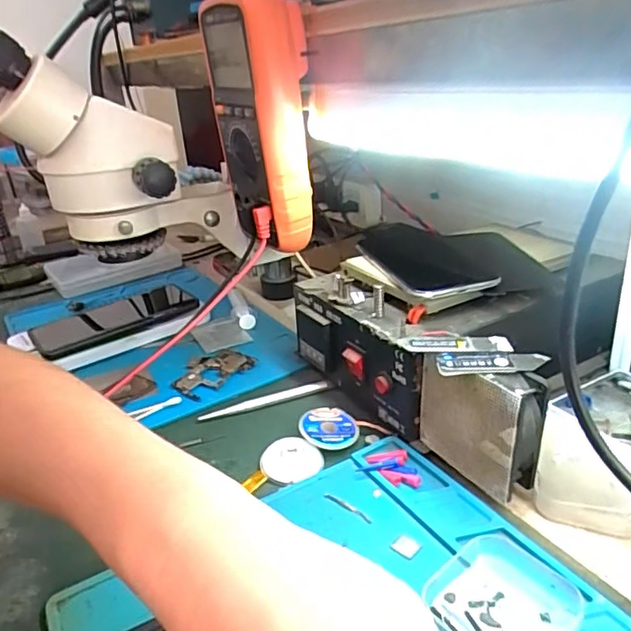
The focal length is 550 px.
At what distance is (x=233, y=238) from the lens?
560 millimetres

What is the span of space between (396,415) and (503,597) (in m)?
0.146

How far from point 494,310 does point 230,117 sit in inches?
9.74

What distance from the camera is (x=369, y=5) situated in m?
0.303

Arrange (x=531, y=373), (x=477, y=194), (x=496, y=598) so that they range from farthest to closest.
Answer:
(x=477, y=194) → (x=531, y=373) → (x=496, y=598)

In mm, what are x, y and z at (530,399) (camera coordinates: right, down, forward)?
(127, 50, 325)

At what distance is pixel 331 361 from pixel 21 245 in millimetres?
688

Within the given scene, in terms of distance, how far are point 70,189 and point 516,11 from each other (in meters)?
0.375

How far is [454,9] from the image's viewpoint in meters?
0.273

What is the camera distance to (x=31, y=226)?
937 mm

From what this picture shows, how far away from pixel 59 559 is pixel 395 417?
0.238 metres

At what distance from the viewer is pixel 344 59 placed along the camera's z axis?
14.23 inches

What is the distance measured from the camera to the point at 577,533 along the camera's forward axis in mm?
331

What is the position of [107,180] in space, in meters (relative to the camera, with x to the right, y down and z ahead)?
(-0.178, -0.116, 0.471)

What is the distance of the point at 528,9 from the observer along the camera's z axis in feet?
1.000

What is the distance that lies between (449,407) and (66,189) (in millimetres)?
372

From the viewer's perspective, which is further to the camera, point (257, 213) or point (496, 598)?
point (257, 213)

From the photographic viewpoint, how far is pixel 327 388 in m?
0.486

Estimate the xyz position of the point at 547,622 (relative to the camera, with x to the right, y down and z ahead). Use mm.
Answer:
(114, 151, 270)

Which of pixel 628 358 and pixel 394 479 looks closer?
pixel 394 479

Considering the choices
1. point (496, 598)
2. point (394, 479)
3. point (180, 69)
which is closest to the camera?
point (496, 598)

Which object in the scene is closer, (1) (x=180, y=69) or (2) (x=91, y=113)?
(2) (x=91, y=113)

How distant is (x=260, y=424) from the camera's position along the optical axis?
47.1 cm
